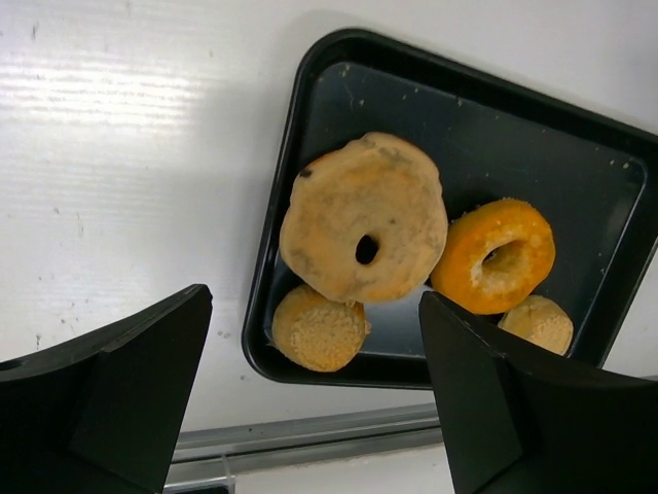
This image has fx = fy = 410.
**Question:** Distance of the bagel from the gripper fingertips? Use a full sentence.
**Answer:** Measured at the fingertips, my distance to the bagel is 12.0 cm.

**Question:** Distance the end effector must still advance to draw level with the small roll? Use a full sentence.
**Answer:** Only counting the approach direction, the small roll is forward of the fingertip plane by 5.0 cm.

